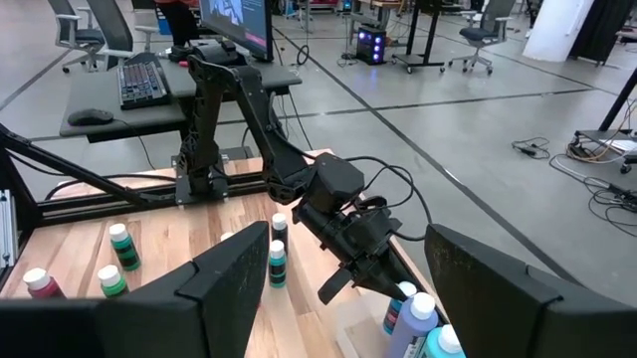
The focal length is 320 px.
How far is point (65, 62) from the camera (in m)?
4.29
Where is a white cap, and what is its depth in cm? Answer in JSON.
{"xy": [423, 304], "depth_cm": 41.8}
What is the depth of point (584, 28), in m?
5.26
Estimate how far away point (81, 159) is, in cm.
244.9
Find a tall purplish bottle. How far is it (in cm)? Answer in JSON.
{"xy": [416, 322], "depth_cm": 42.2}
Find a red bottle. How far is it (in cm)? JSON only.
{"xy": [43, 286], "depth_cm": 50.3}
